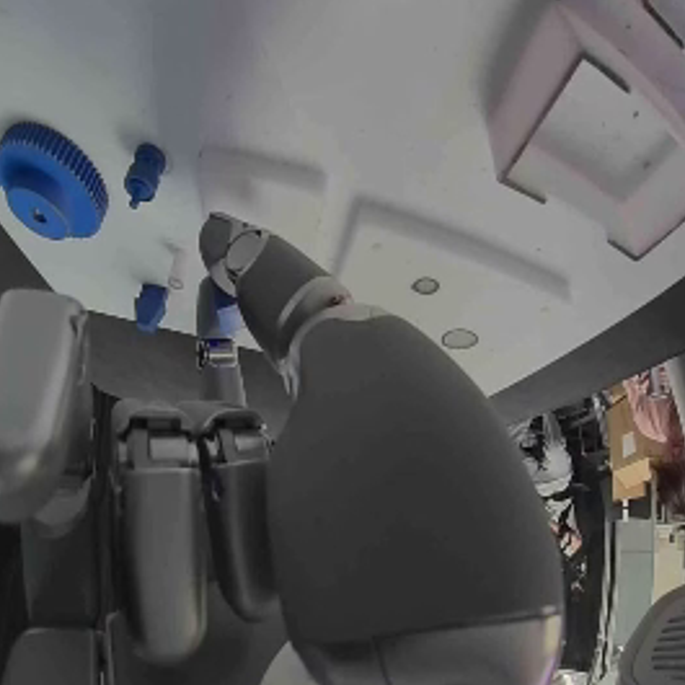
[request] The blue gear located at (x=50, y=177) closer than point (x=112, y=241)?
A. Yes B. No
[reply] A.
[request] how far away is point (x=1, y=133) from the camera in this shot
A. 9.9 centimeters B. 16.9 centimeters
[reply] A.
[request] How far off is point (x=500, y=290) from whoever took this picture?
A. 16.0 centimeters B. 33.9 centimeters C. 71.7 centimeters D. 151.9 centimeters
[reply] A.
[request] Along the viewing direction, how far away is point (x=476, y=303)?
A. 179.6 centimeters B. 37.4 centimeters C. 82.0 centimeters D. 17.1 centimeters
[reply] D.
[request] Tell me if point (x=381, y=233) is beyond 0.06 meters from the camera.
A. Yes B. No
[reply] A.
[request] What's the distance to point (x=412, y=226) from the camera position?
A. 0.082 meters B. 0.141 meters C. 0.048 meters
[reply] B.
